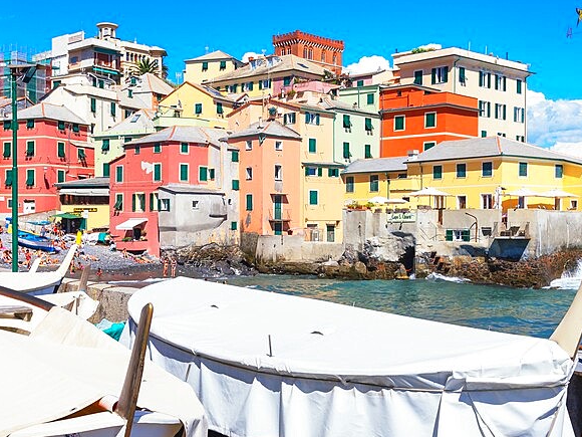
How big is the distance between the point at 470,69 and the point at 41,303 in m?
72.1

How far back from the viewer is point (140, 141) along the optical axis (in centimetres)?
6192

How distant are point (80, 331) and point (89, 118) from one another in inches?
2847

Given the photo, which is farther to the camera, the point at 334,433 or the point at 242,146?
the point at 242,146

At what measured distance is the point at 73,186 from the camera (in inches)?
2708

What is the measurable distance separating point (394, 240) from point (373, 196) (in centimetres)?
927

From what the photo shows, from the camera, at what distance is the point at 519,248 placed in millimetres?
50946

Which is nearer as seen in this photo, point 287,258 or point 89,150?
point 287,258

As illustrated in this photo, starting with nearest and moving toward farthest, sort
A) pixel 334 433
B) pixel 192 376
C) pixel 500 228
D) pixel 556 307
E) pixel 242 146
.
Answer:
pixel 334 433
pixel 192 376
pixel 556 307
pixel 500 228
pixel 242 146

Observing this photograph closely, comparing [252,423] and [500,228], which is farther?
[500,228]

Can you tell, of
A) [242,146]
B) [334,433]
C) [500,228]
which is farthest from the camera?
[242,146]

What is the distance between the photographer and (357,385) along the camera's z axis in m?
6.93

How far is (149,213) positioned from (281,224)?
10.6 metres

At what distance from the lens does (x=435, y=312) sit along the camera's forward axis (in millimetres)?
40425

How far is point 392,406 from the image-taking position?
675cm

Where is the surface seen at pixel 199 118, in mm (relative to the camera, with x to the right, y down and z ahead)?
(-8511, -9295, 71564)

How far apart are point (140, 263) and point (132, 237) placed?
19.6 ft

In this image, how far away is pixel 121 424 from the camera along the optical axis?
16.8 ft

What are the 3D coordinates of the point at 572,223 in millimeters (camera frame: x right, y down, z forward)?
(19150, 347, 52429)

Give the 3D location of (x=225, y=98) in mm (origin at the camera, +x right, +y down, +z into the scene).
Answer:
(-6348, -11527, 74617)

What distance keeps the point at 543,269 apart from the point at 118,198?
33252 millimetres

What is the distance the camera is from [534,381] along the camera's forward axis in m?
6.56

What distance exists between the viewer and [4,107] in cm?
7529
